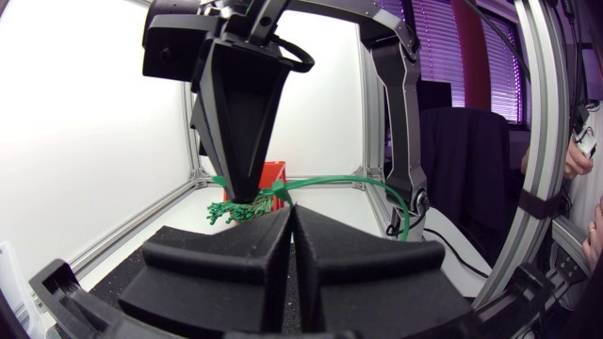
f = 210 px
closer to camera (the spot at <288, 135> vs the spot at <399, 263>): The spot at <399, 263>
depth at the spot at <399, 46>: 26.8 centimeters
the spot at <202, 46> observed depth: 11.8 centimeters
the spot at <176, 28> camera depth: 10.7 centimeters
the spot at <437, 28> camera depth: 206.2 centimeters
depth at the spot at <251, 109>: 11.0 centimeters
the spot at <251, 109> distance from the spot at <288, 135>: 69.7 centimeters
